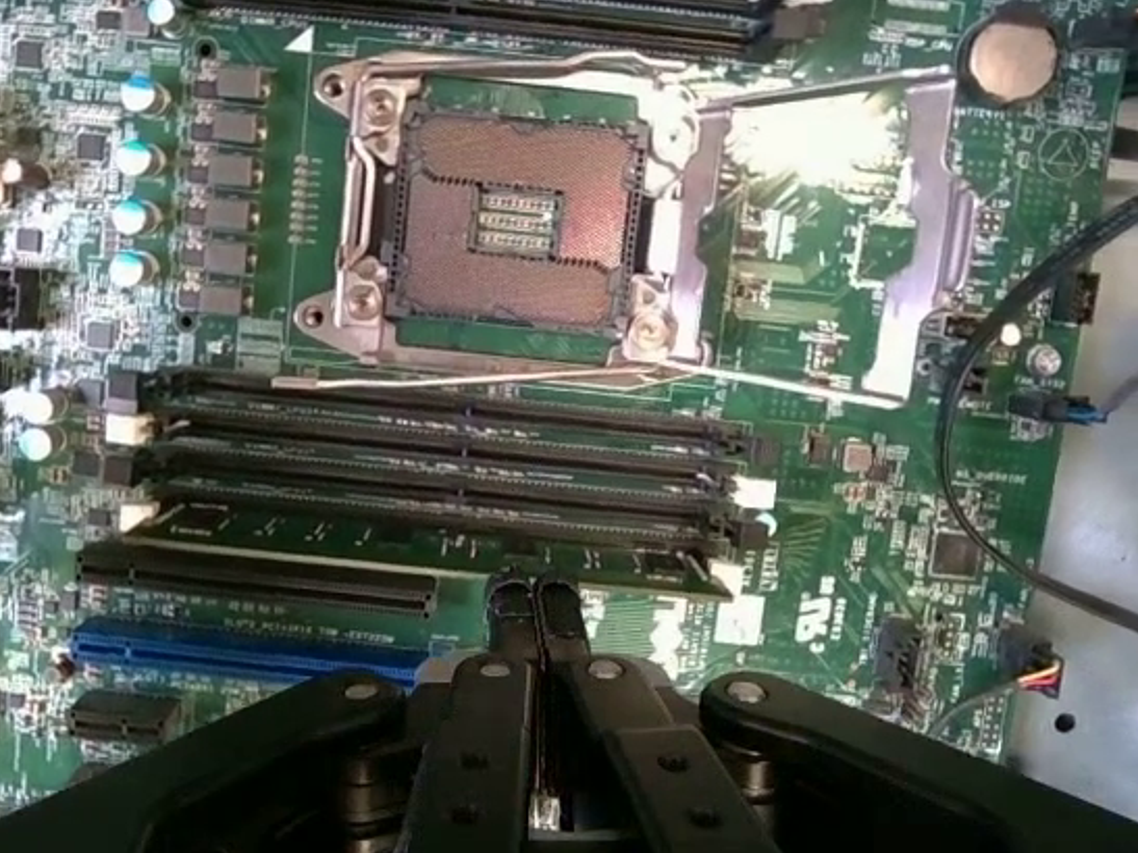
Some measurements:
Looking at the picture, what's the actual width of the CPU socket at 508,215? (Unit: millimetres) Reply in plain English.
The true width of the CPU socket at 508,215 is 60 mm.
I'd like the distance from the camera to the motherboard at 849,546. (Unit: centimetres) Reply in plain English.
Looking through the camera, the motherboard at 849,546 is about 20.7 cm away.
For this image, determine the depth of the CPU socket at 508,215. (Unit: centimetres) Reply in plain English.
The CPU socket at 508,215 sits 19.9 cm from the camera.
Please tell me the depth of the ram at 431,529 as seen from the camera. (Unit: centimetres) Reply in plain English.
The estimated depth of the ram at 431,529 from the camera is 20.3 cm.
